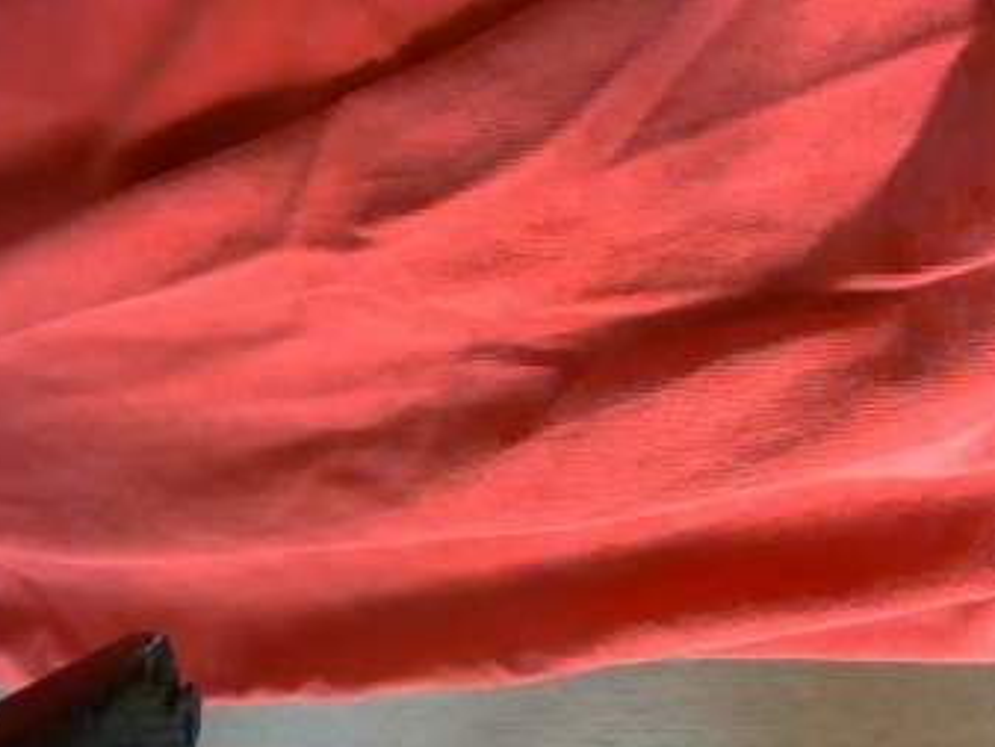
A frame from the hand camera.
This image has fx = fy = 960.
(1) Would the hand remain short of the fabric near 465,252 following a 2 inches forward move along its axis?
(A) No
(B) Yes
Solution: B
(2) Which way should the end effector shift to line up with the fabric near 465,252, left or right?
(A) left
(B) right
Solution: A
